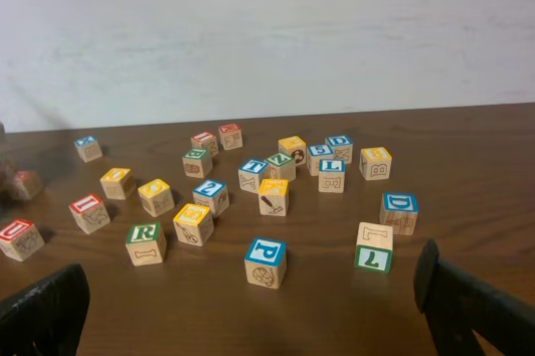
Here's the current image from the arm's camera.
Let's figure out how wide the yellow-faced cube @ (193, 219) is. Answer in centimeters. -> about 4.4 cm
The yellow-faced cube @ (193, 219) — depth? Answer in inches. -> about 13.1 in
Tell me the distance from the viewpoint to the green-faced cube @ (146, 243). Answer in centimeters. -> about 31.5 cm
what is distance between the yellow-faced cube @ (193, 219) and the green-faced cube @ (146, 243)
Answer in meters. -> about 0.051 m
